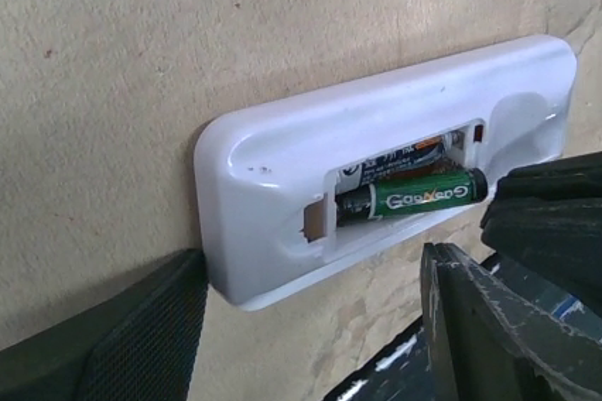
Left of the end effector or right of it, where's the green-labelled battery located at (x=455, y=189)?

Right

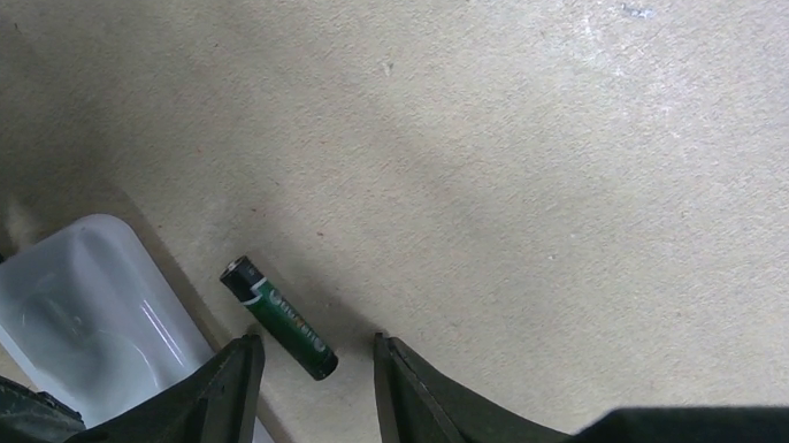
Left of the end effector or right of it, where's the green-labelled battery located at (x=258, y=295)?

Left

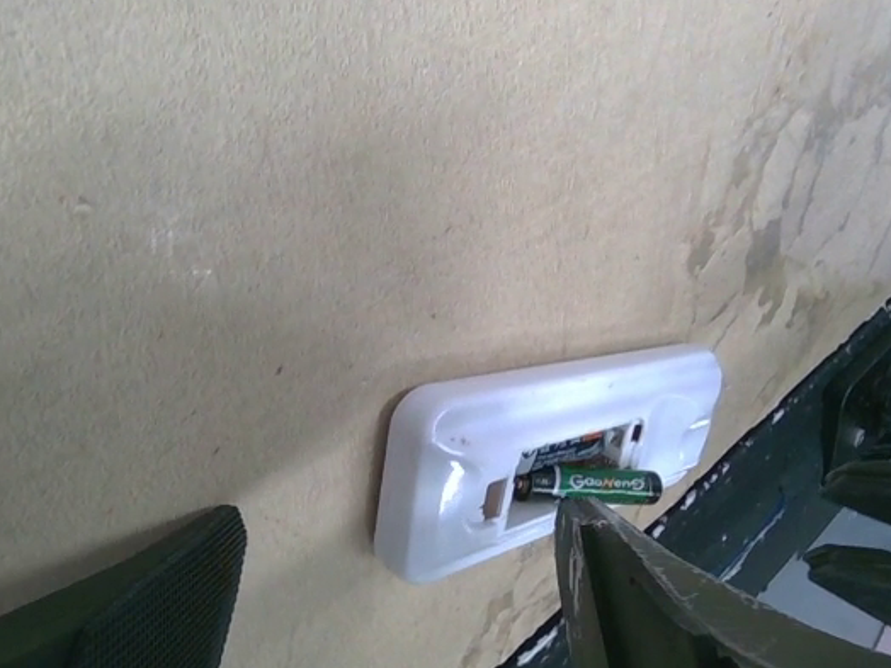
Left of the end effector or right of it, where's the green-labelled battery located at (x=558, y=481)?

Right

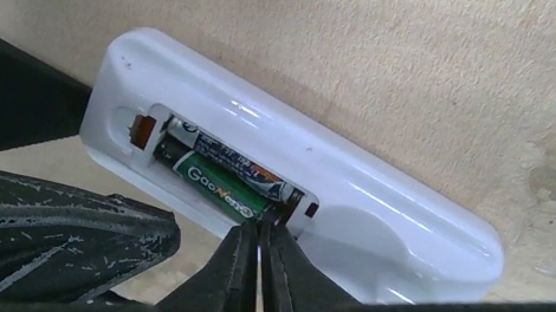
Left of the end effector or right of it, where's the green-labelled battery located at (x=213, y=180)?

Left

